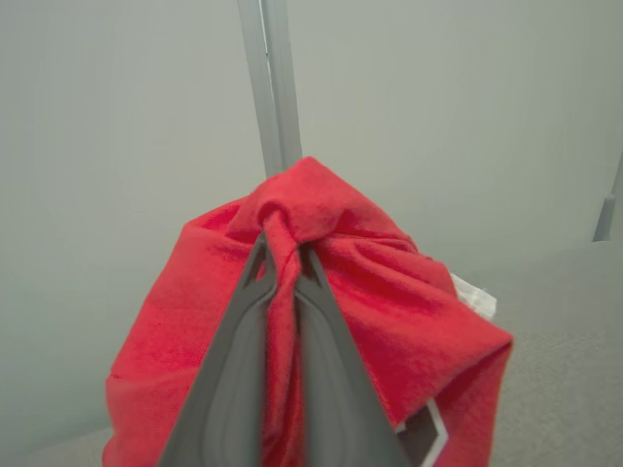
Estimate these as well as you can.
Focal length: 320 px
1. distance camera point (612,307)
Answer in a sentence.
Point (612,307) is at a depth of 42.9 cm.
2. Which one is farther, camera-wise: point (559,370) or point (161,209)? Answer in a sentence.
Between point (161,209) and point (559,370), the one that lies farther from the camera is point (161,209).
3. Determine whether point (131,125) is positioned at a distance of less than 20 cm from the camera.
no
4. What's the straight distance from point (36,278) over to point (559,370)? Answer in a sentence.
The vector from point (36,278) to point (559,370) has a length of 63.6 cm.
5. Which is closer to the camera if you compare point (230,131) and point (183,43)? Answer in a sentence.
Of the two, point (230,131) and point (183,43), the one nearest the camera is point (183,43).
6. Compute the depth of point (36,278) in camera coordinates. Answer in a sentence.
Point (36,278) sits 40.4 cm from the camera.
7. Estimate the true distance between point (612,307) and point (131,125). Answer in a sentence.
The real-world distance between point (612,307) and point (131,125) is approximately 65.7 cm.
